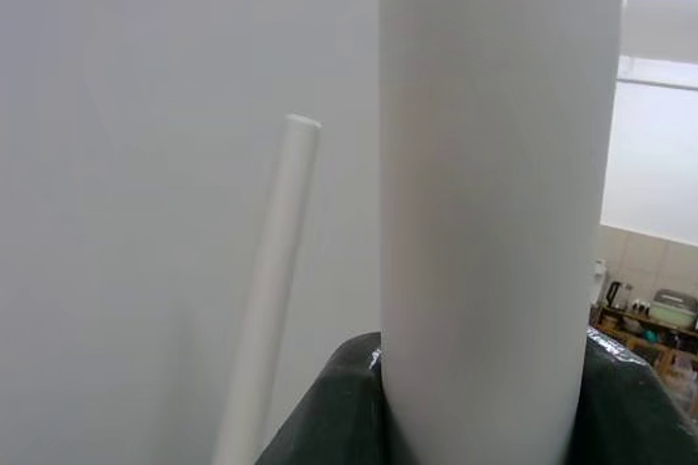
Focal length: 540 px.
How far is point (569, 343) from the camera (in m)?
0.066
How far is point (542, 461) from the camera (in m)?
0.069
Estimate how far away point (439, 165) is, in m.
0.061
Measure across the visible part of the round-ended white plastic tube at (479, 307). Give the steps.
Physical span ≈ 2.6 cm
Edges: (383, 307), (586, 307)
Span in pixels = 586 - 383 = 203 px
